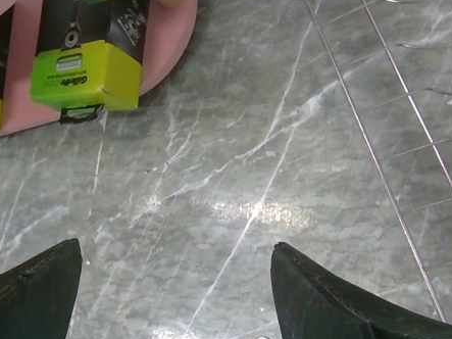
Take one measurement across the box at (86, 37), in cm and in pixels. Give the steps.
Real size ≈ 10.9 cm
Opposite edges: (39, 32), (143, 43)
Apparent size = sqrt((143 - 39)^2 + (43 - 32)^2) = 105 px
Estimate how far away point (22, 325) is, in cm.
10.0
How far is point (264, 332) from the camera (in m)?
0.341
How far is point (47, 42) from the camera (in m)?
0.398
